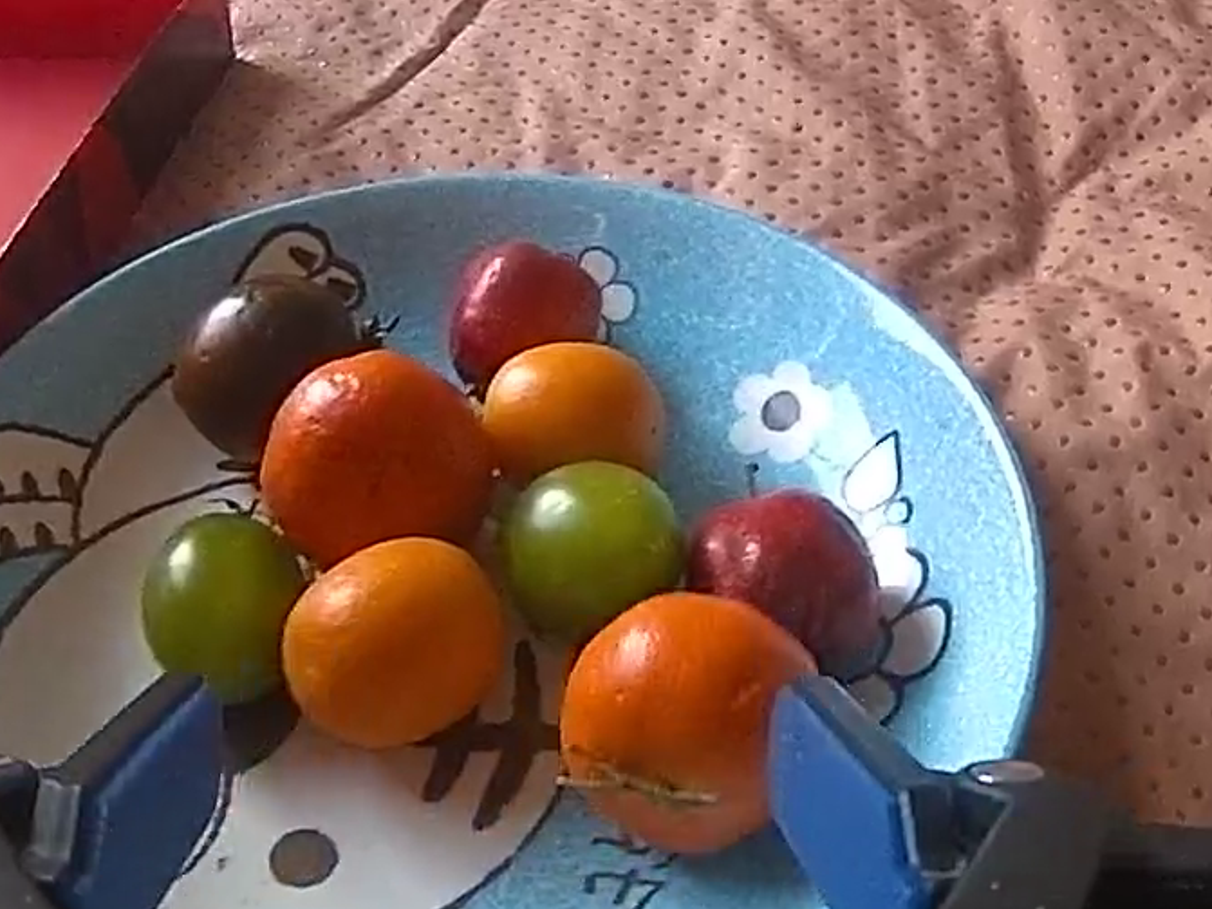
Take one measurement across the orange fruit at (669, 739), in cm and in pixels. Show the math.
True size ≈ 3.8 cm
Endpoints: (638, 842), (714, 597)
Size in pixels = √((714 − 638)² + (842 − 597)²) = 257 px
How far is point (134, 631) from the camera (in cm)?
24.2
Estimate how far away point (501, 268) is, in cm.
26.7
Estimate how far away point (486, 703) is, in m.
0.226
